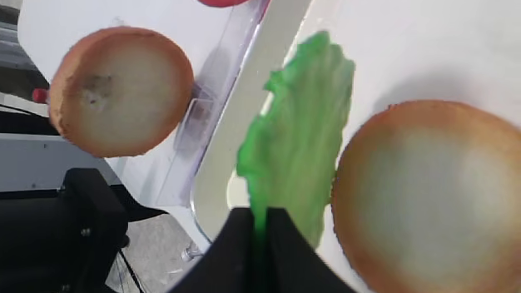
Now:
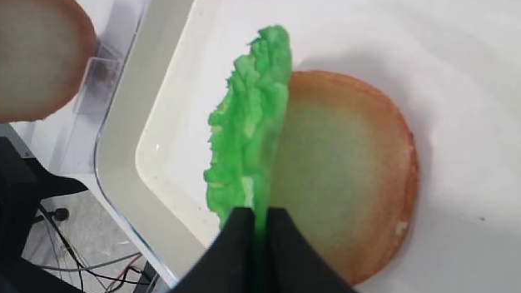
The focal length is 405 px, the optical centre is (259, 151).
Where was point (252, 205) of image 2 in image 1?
moved
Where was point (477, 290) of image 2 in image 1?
out of view
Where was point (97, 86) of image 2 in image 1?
[192, 125]
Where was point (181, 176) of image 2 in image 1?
hidden
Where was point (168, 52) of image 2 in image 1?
[263, 93]
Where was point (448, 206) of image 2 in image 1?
out of view
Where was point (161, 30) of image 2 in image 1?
[259, 73]
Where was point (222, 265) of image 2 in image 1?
on the gripper
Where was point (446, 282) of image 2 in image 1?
out of view
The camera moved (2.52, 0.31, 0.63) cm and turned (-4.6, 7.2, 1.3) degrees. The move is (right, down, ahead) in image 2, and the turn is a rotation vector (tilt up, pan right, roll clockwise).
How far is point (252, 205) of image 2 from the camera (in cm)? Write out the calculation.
Same point in image 1: it moved, so can't triangulate
Depth by eye ≈ 11.4 cm
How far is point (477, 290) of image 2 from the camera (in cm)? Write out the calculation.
Same point in image 1: out of view, so can't triangulate
Depth by eye ≈ 16.3 cm
